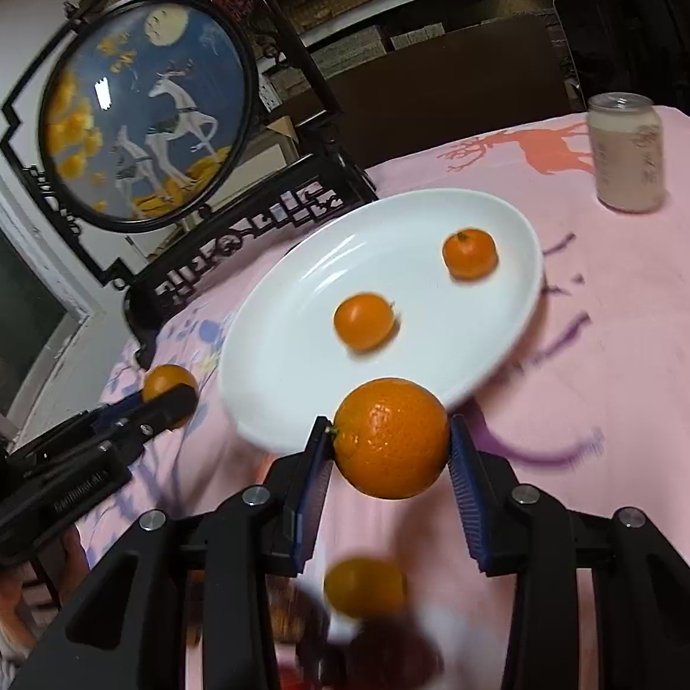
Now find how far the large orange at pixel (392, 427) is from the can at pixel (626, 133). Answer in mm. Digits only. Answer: 259
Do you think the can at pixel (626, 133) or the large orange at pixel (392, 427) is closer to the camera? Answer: large orange
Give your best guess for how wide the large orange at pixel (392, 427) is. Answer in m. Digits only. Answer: 0.036
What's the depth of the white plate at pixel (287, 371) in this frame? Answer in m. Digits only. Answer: 0.277
